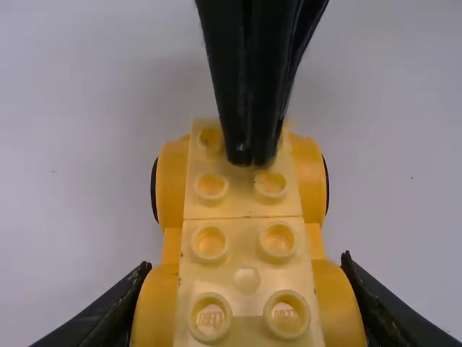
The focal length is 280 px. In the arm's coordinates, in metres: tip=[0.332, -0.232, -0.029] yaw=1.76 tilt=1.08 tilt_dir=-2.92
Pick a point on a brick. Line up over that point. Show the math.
Brick: at (241, 200)
Going straight down, the gripper lands at: (238, 278)
Offset right in the picture ≈ 0.003 m
Offset up in the picture ≈ 0.013 m
Picture right, in the arm's axes = (cos(yaw), sin(yaw)) = (cos(1.76), sin(1.76)) = (-0.188, 0.982)
Picture up, in the arm's axes = (-sin(yaw), cos(yaw)) = (-0.982, -0.188)
Move = offset right * picture right + offset up * picture up = 0.003 * (-0.188, 0.982) + 0.013 * (-0.982, -0.188) = (-0.013, 0.001) m
Target = tip + move = (0.332, -0.232) + (-0.013, 0.001) = (0.319, -0.231) m
Distance to move = sqrt((-0.013)^2 + 0.001^2) = 0.013 m
Lined up to begin with (within 0.02 m)? 0.013 < 0.02, so yes
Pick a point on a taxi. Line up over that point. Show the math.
Taxi: at (172, 181)
Going straight down, the gripper lands at: (238, 278)
Offset right in the picture ≈ -0.020 m
Offset up in the picture ≈ 0.024 m
Picture right, in the arm's axes = (cos(yaw), sin(yaw)) = (cos(1.76), sin(1.76)) = (-0.188, 0.982)
Picture up, in the arm's axes = (-sin(yaw), cos(yaw)) = (-0.982, -0.188)
Move = offset right * picture right + offset up * picture up = -0.020 * (-0.188, 0.982) + 0.024 * (-0.982, -0.188) = (-0.020, -0.024) m
Target = tip + move = (0.332, -0.232) + (-0.020, -0.024) = (0.312, -0.256) m
Distance to move = sqrt((-0.020)^2 + (-0.024)^2) = 0.031 m
Lined up to begin with (within 0.02 m)? 0.031 >= 0.02, so no
